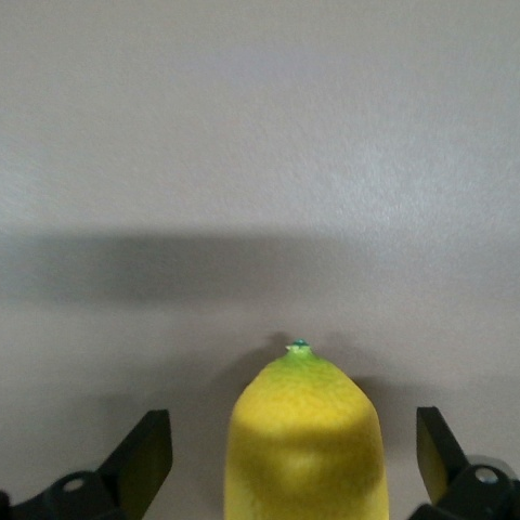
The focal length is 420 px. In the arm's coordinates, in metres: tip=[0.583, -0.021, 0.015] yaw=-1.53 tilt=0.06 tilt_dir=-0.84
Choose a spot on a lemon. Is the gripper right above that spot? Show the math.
Lemon: at (306, 454)
Going straight down, the gripper lands at: (294, 414)
Error right in the picture ≈ 0.004 m
Error up in the picture ≈ 0.005 m (measured parallel to the ground, though from here the point appears below the landing spot)
Picture right, in the arm's axes = (cos(yaw), sin(yaw)) = (cos(-1.53), sin(-1.53)) = (0.041, -0.999)
Picture up, in the arm's axes = (-sin(yaw), cos(yaw)) = (0.999, 0.041)
Move = error right · picture right + error up · picture up = 0.004 · (0.041, -0.999) + 0.005 · (0.999, 0.041) = (0.005, -0.004) m
Target = tip + move = (0.583, -0.021) + (0.005, -0.004) = (0.588, -0.025) m
Length of the move = √(0.005² + (-0.004)²) = 0.006 m
Lined up (within 0.02 m)? 0.006 < 0.02, so yes
